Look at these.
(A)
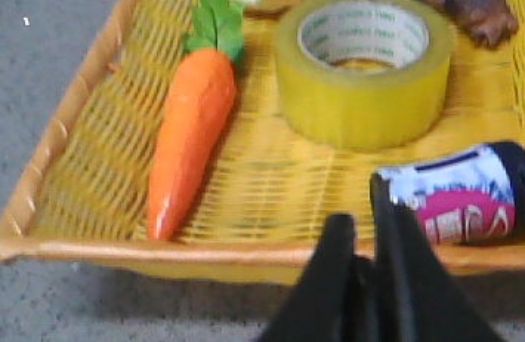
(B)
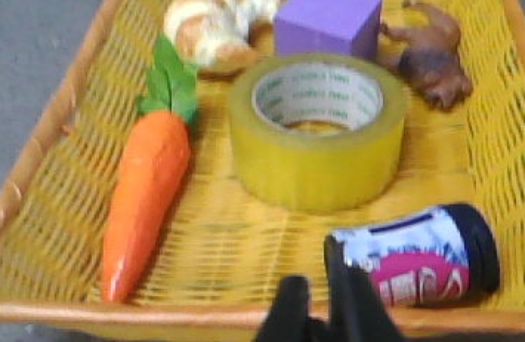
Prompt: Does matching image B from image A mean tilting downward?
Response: No

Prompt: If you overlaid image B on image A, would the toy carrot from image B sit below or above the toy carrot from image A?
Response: Below

